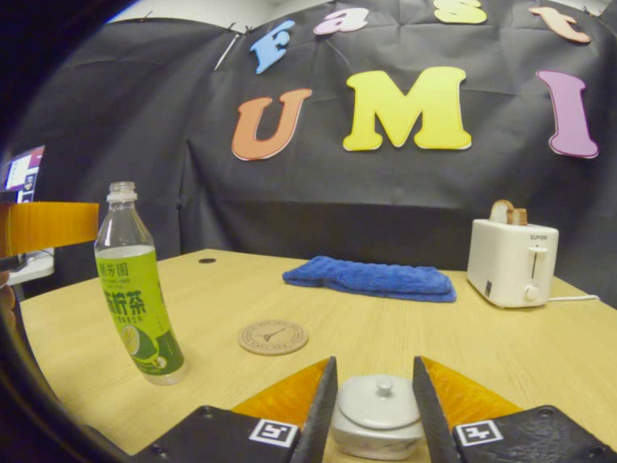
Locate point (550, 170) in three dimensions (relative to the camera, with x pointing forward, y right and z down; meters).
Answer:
(0.406, 0.550, -0.181)

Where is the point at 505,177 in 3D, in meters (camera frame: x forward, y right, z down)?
(0.476, 0.450, -0.155)

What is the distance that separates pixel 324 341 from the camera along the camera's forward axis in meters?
0.30

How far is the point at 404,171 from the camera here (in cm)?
60.9

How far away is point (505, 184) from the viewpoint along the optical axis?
47.9 cm

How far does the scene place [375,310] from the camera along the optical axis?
15.53 inches

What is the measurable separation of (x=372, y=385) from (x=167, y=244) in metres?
1.03

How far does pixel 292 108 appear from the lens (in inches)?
31.24

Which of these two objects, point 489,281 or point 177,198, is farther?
point 177,198

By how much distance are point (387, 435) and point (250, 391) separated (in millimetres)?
163

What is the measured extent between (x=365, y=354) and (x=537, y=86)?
80.5 centimetres

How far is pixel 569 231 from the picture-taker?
0.40 meters

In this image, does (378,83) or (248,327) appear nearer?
(248,327)

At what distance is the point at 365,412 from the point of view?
0.10 meters

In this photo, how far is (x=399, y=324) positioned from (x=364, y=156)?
50.5cm

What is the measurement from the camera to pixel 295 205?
2.486 ft

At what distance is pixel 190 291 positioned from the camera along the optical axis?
48.6 cm

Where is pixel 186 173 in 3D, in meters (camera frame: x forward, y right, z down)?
(0.969, -0.514, -0.266)

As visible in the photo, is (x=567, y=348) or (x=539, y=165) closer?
(x=567, y=348)

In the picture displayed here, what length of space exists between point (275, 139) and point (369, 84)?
0.35 metres

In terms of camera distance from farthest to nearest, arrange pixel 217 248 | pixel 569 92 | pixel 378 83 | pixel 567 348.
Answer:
1. pixel 217 248
2. pixel 378 83
3. pixel 569 92
4. pixel 567 348

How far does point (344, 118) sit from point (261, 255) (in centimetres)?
52.7

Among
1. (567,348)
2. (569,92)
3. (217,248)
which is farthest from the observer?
(217,248)
